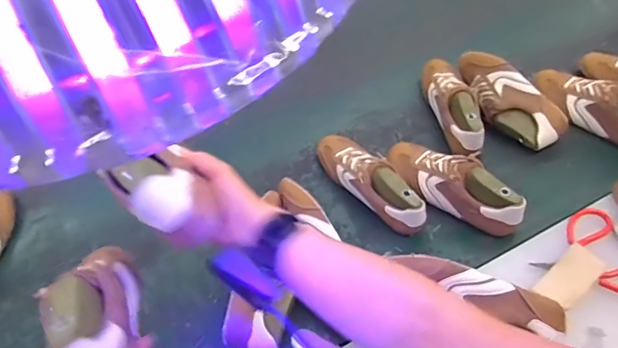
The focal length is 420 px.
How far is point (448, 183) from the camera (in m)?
0.72
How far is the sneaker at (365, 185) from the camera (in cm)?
79.2
